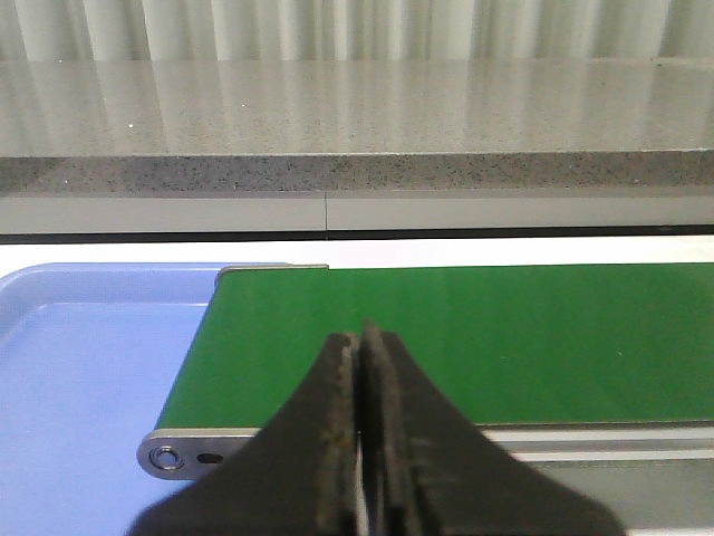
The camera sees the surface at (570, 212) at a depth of 583 millimeters.
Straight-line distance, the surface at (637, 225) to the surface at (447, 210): 205 millimeters.
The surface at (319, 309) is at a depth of 346 millimeters.
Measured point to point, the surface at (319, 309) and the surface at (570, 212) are 352 millimeters apart.
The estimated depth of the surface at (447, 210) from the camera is 582 millimeters.
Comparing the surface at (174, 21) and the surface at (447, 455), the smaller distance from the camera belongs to the surface at (447, 455).
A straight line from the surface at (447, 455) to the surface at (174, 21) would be 1054 millimeters long.
